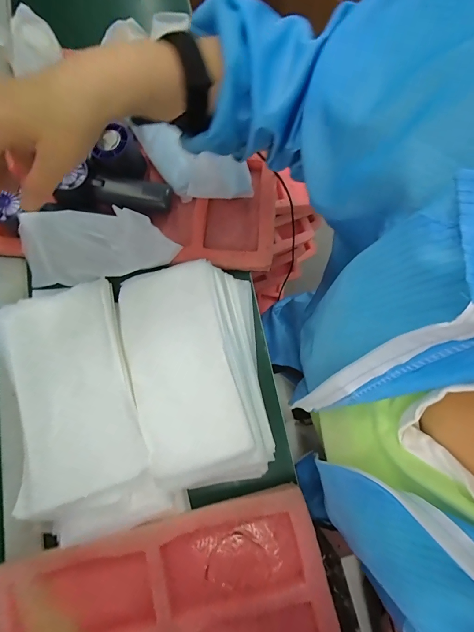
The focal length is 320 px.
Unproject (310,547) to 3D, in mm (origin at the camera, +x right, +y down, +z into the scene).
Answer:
(79, 246, 341)

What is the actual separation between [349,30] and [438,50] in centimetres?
8.4

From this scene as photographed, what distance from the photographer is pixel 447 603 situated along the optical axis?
179 millimetres

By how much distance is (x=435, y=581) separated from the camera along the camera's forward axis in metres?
0.19

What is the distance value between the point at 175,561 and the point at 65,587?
0.12 metres

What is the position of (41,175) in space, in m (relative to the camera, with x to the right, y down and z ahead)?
(-0.154, -0.111, 0.252)

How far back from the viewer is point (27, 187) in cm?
25.9

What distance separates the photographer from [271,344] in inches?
21.23

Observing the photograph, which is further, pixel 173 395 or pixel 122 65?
pixel 173 395

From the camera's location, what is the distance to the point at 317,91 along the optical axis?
252mm

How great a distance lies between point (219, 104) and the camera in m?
0.26

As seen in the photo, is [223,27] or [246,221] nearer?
[223,27]

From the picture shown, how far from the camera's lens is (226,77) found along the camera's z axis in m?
0.25

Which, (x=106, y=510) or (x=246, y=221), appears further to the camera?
(x=246, y=221)

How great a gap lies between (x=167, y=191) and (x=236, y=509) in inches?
15.78

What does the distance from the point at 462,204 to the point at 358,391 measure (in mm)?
129

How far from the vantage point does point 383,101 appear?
0.22m

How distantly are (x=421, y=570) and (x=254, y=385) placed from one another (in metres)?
0.23

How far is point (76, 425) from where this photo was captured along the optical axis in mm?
346

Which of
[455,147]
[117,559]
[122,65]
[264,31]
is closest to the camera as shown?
[455,147]

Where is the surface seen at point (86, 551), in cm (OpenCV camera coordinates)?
(-16.0, 24.9, 34.0)

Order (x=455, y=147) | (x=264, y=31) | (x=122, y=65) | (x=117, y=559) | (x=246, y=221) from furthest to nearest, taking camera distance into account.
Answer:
(x=246, y=221)
(x=117, y=559)
(x=264, y=31)
(x=122, y=65)
(x=455, y=147)

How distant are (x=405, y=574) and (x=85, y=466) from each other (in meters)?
0.30
